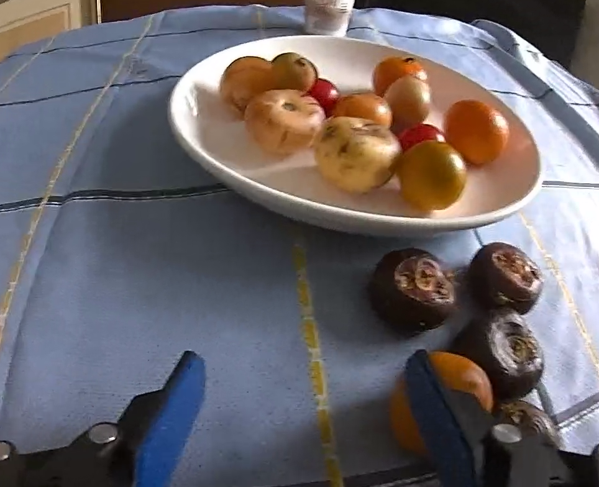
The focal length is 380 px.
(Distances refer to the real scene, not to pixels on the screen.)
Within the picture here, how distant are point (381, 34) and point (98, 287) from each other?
0.47 metres

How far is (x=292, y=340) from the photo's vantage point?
16.0 centimetres

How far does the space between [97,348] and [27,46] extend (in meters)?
0.55

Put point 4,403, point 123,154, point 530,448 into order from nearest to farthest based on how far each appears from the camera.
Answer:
point 530,448 < point 4,403 < point 123,154

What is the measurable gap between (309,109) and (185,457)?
191mm

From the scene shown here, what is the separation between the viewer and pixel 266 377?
0.15 metres

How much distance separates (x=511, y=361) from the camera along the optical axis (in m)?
0.14

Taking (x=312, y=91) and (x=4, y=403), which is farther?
(x=312, y=91)

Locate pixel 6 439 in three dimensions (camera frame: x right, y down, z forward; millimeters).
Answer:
(-128, 82, 112)

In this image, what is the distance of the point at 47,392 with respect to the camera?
0.428 feet

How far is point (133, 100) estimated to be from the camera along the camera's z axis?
0.29 m

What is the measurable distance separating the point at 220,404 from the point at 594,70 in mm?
1826

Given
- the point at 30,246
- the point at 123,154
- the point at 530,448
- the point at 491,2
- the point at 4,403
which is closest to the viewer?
the point at 530,448

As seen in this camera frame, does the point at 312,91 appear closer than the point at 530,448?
No

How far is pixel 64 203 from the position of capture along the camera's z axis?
205 millimetres

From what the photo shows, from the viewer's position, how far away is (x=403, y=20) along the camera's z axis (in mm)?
516

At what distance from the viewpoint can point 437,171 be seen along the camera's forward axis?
183 millimetres

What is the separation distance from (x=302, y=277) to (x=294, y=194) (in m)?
0.05

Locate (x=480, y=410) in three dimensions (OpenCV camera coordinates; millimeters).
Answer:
(45, 41, 80)

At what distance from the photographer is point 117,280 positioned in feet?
0.57

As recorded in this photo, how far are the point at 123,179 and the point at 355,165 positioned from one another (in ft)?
0.47

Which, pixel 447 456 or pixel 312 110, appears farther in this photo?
pixel 312 110

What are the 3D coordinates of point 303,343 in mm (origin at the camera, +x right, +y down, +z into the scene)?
(2, 43, 160)
